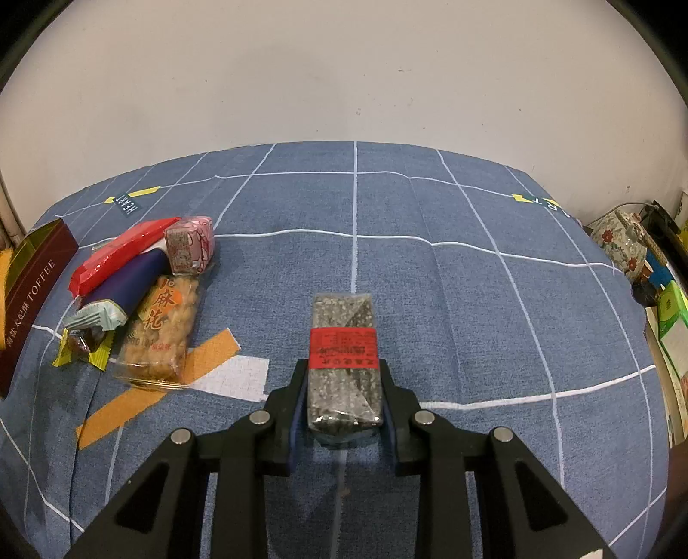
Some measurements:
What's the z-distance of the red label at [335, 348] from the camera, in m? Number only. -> 0.099
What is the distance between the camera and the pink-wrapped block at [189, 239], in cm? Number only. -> 14.4
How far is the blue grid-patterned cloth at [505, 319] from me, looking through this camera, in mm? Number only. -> 148
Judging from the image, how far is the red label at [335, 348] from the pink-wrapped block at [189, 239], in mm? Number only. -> 116
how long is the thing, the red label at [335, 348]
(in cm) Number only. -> 2.5
